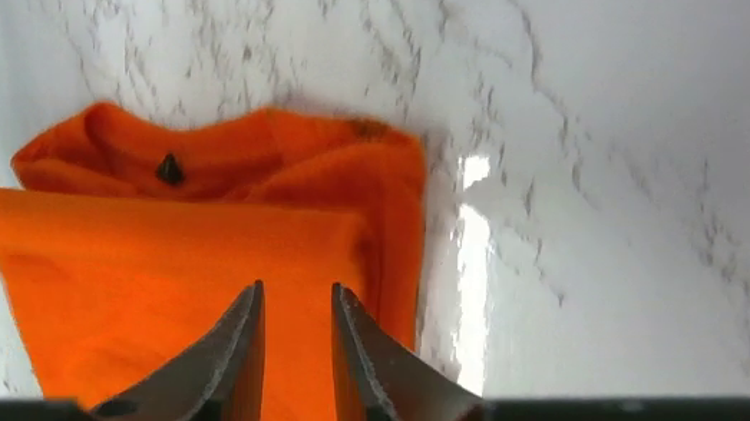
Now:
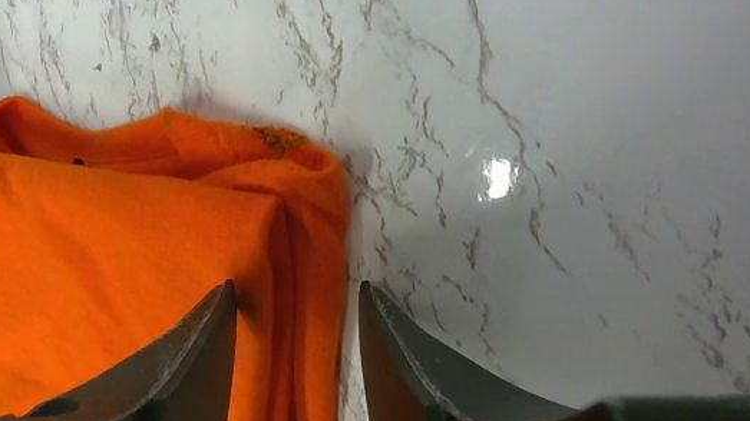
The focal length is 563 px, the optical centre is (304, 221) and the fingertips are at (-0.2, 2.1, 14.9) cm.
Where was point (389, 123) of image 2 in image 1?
[459, 109]
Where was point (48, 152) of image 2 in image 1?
[137, 152]
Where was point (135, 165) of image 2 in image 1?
[229, 157]
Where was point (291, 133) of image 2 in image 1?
[376, 123]
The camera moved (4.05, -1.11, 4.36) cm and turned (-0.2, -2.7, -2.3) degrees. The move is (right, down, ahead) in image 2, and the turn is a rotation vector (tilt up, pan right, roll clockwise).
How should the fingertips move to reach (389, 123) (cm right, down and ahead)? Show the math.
In image 1: (459, 109)
Lens distortion: small
Corrected for the turn = (459, 109) rotated by (0.2, 2.7, 2.3) degrees = (493, 112)
Disparity in x = 493 − 389 = 104 px
Pixels from centre = 493 − 304 = 189 px
Depth = (focal length × move right − pixels from centre × move ahead) ÷ disparity = (563 × 4.05 − 189 × 4.36) ÷ 104 = (2280.15 − 824.04) ÷ 104 = 1456.11 ÷ 104 = 14.0 cm
Right of the camera = (x − centre x) × depth ÷ focal length = (389 − 304) × 14.0 ÷ 563 = 2.1 cm
Down from the camera = (y − centre y) × depth ÷ focal length = (123 − 221) × 14.0 ÷ 563 = -2.4 cm
Offset = (right, down, depth) − fingertips = (2.1, -2.4, 14.0) − (-0.2, 2.1, 14.9) = (2.3, -4.5, -0.9) cm
Between the fingers? no
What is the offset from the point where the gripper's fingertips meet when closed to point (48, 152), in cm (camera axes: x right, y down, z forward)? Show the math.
In image 1: (137, 152)
Lens distortion: small
Corrected for the turn = (137, 152) rotated by (0.2, 2.7, 2.3) degrees = (168, 145)
Disparity in x = 168 − 48 = 120 px
Pixels from centre = 168 − 304 = -136 px
Depth = (focal length × move right − pixels from centre × move ahead) ÷ disparity = (563 × 4.05 − (-136) × 4.36) ÷ 120 = (2280.15 − (-592.96)) ÷ 120 = 2873.11 ÷ 120 = 23.9 cm
Right of the camera ≈ -11.0 cm
Down from the camera ≈ -3.0 cm
Offset = (right, down, depth) − fingertips = (-11.0, -3.0, 23.9) − (-0.2, 2.1, 14.9) = (-10.8, -5.1, 9.0) cm
Between the fingers? no
